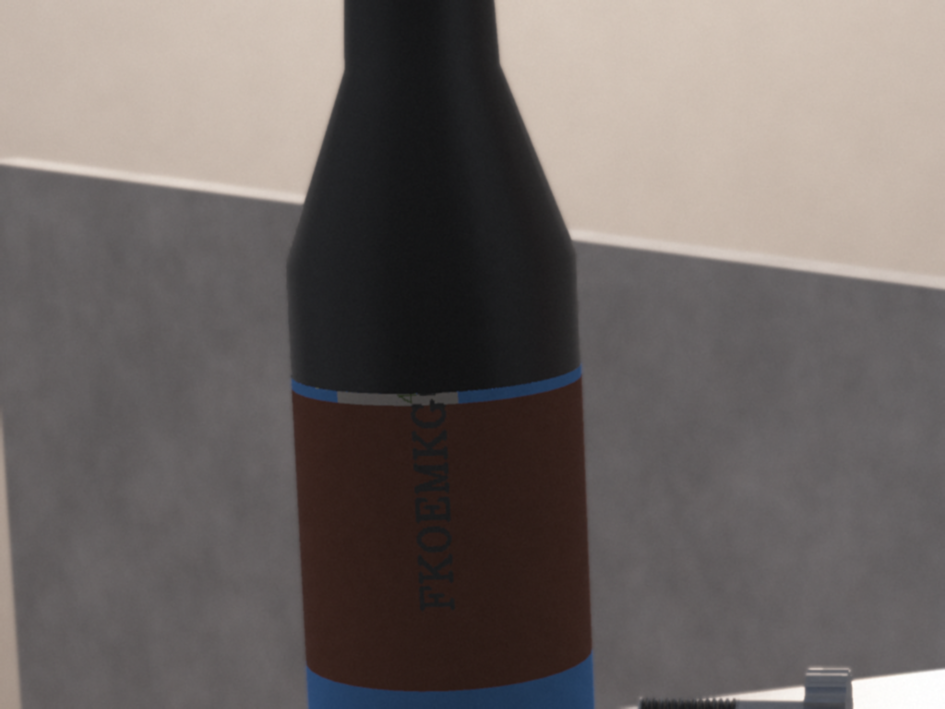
Question: Estimate depth: the point at (x=569, y=366). (Unit: meters)
Answer: ~0.7m

Question: Taking depth into account, what's the distance between the point at (x=544, y=244) and the point at (x=845, y=444), in meters?
Answer: ~0.6m

Question: In this picture, how far from the camera is the point at (x=845, y=444), in meters?
Answer: ~1.2m

Question: Between the point at (x=264, y=318) and the point at (x=530, y=291), what's closest to the camera?
Answer: The point at (x=530, y=291)

Question: Can you estimate how far the point at (x=911, y=78) is from the point at (x=264, y=318), in meters?
Answer: ~2.2m

Question: i need the depth for the point at (x=287, y=481)
(Unit: meters)
Answer: ~1.5m

